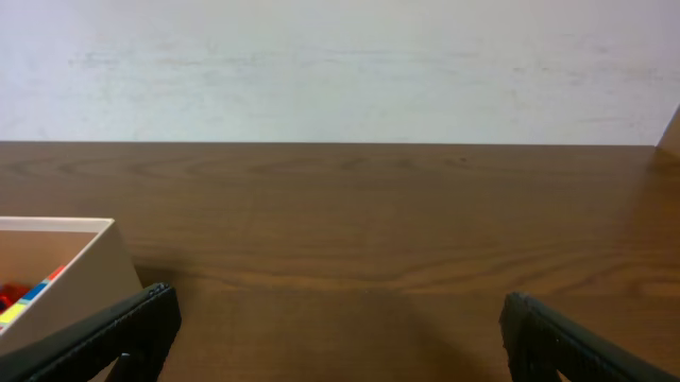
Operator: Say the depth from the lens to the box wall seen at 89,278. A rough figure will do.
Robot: Approximately 22 cm
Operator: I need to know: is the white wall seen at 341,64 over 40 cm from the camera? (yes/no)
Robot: Yes
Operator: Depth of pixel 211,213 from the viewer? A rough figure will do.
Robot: Approximately 43 cm
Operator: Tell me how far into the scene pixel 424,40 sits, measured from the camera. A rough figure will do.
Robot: Approximately 52 cm
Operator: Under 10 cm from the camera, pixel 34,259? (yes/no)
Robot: No
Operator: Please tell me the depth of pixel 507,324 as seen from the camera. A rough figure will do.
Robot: Approximately 9 cm
